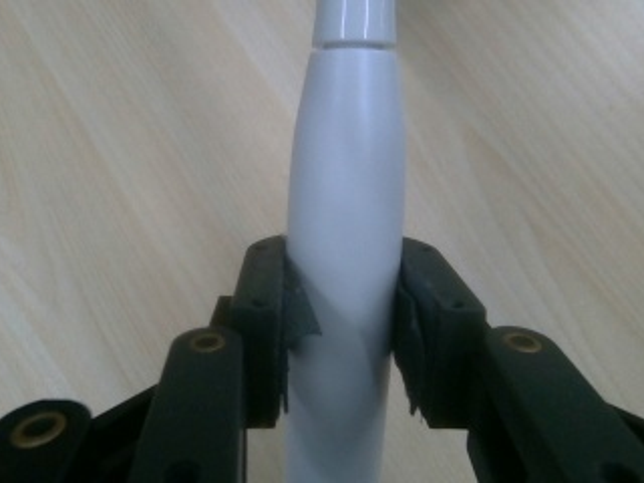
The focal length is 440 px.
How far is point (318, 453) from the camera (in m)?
0.098
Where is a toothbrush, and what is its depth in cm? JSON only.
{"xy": [347, 178], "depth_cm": 8.1}
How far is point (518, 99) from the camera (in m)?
0.207
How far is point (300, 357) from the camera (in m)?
0.094
